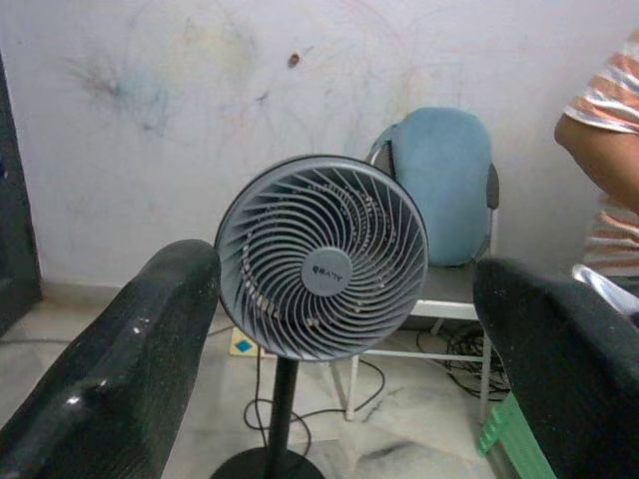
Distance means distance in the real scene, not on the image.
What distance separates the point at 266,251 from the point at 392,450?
778 millimetres

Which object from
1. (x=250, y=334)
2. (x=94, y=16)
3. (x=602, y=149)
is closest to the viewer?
(x=250, y=334)

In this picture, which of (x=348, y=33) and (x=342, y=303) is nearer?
(x=342, y=303)

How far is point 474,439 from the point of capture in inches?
42.46

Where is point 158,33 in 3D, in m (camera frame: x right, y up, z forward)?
(-0.415, 0.528, 1.032)

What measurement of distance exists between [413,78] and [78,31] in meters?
0.88

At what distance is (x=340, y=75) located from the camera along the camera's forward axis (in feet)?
3.66

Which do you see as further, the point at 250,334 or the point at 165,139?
the point at 165,139

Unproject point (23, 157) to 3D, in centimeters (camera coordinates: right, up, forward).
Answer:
(-82.6, 23.1, 112.6)

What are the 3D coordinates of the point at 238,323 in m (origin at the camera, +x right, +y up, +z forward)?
(-0.101, -0.102, 0.497)

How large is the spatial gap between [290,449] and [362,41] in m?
1.05

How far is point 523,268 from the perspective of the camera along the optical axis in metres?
0.09

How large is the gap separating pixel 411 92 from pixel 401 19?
0.618 feet

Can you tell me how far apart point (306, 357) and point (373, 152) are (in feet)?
2.53

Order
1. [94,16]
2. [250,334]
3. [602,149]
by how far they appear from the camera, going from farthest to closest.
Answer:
1. [94,16]
2. [602,149]
3. [250,334]

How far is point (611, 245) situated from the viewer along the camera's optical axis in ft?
2.46

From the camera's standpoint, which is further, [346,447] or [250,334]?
[346,447]

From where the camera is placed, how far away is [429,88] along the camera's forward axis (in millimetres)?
1151

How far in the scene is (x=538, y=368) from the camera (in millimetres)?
76

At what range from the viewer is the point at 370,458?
985mm

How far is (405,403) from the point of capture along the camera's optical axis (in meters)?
1.16

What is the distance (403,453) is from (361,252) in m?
0.74

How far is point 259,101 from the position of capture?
112.5 cm
